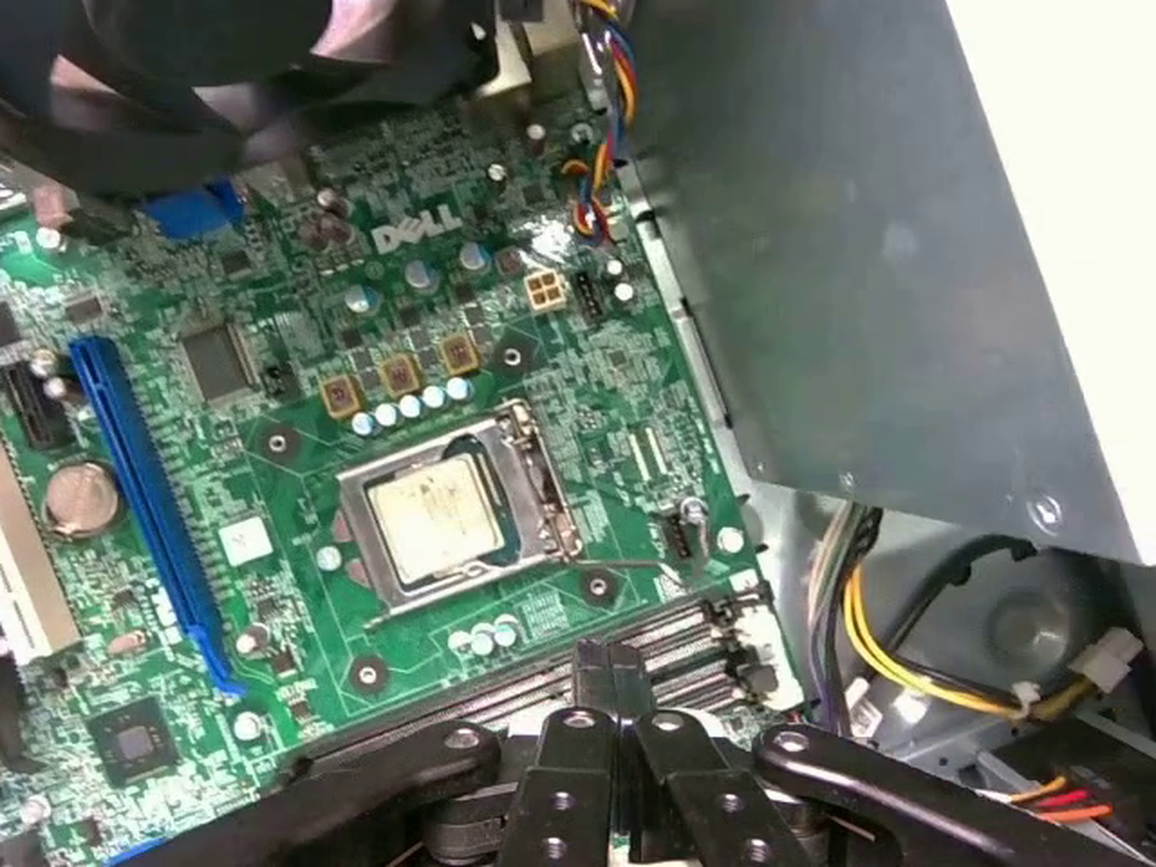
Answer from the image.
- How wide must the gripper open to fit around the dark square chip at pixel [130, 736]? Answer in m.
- 0.021 m.
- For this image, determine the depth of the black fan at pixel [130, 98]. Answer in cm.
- 14.5 cm.
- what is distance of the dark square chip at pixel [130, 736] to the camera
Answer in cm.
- 21.4 cm.
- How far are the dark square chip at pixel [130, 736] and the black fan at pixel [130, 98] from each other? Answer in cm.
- 17.8 cm.
